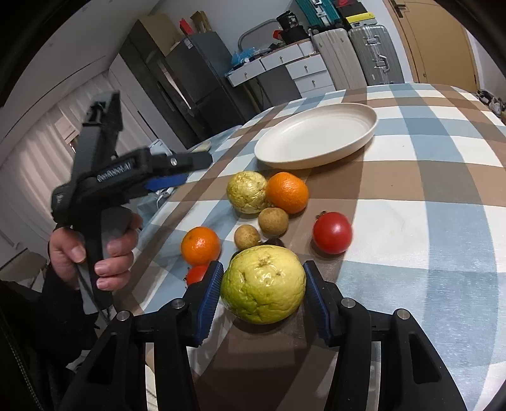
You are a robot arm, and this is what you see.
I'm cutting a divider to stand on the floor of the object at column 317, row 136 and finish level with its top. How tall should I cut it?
1.0 inches

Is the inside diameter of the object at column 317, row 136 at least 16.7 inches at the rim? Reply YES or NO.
NO

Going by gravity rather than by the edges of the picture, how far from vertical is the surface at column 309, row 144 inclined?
89 deg

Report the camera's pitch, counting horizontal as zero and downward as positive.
33 deg

